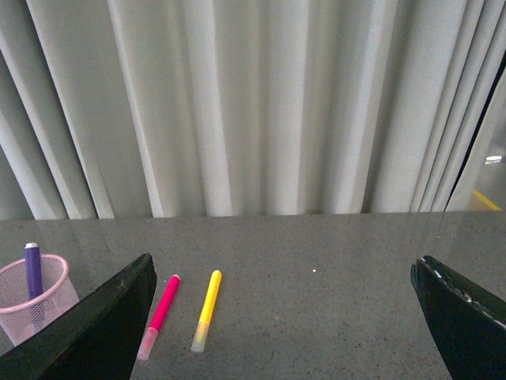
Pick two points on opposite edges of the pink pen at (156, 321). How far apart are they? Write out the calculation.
Physical size ≈ 13.1 cm
Edge pixels: (140, 359), (177, 275)
Apparent size = √((177 − 140)² + (359 − 275)²) = 92 px
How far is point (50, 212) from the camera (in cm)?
65.7
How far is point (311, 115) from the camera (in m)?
0.583
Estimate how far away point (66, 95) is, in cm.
51.5
